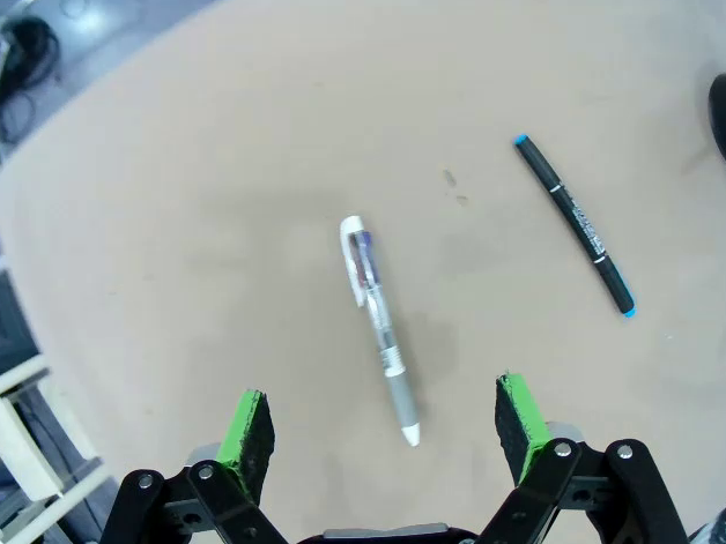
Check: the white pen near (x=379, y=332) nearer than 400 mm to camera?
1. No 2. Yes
2.
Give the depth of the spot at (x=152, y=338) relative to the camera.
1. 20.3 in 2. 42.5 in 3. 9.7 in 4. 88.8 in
3.
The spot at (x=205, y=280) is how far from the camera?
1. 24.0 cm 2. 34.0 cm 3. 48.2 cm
1.
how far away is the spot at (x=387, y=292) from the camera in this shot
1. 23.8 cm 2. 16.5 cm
1.
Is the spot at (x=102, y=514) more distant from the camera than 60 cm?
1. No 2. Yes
2.
